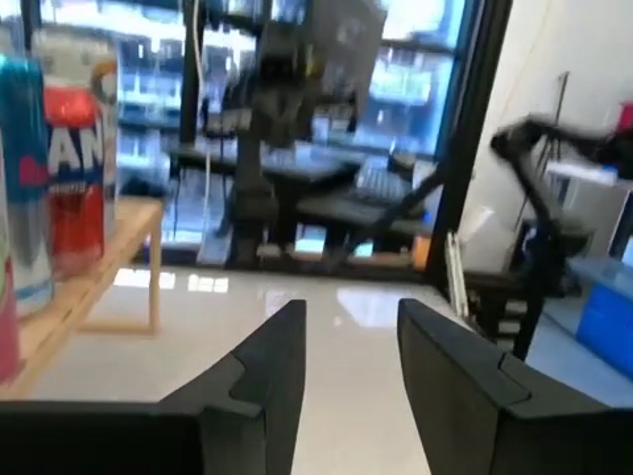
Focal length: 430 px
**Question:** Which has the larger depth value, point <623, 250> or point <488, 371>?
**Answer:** Point <623, 250>

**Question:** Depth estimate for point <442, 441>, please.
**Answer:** ~0.08 metres

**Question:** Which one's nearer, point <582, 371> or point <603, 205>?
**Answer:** Point <582, 371>

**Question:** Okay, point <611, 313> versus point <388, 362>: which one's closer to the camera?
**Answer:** Point <388, 362>

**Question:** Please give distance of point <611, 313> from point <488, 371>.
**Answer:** ~3.04 metres

